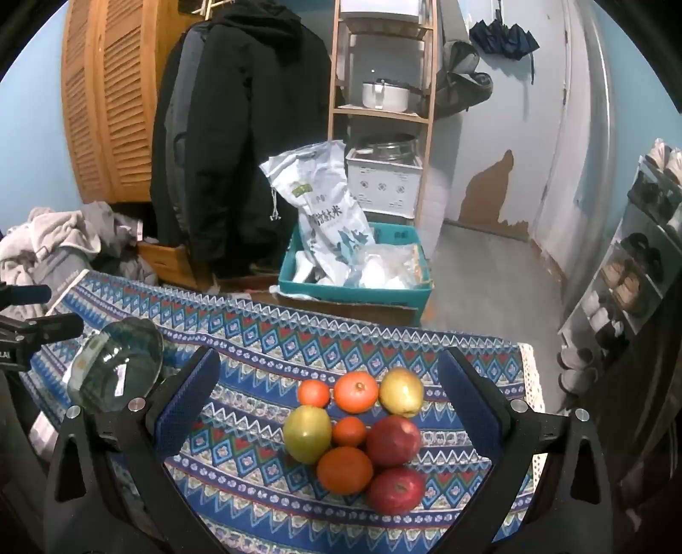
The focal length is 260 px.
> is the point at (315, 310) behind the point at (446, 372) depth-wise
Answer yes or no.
Yes
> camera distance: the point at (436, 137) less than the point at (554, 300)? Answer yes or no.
Yes
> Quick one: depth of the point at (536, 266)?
Approximately 124.1 cm
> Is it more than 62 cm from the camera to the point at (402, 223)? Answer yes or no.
Yes
